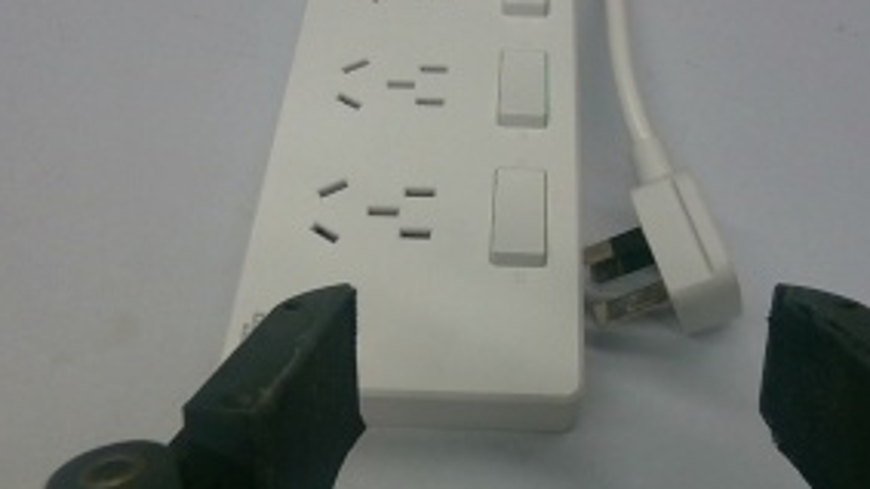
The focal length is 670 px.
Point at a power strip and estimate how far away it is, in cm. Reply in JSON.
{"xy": [416, 207], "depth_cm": 17.4}
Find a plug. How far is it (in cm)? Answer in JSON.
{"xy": [674, 244], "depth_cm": 15.9}
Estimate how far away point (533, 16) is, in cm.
20.7
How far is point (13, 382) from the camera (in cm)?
17.9
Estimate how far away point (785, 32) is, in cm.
23.7
